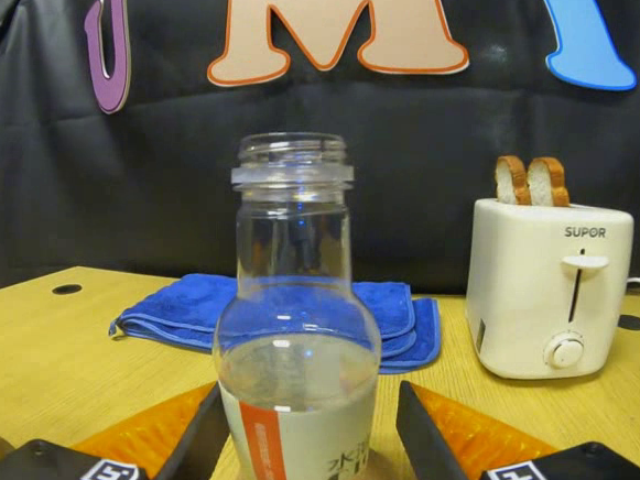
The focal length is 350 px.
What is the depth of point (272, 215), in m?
0.100
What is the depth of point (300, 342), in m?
0.100
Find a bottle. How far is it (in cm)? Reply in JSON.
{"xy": [294, 333], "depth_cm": 10.1}
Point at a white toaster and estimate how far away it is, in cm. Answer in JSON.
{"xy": [549, 255], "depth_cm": 22.3}
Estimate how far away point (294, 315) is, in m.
0.102
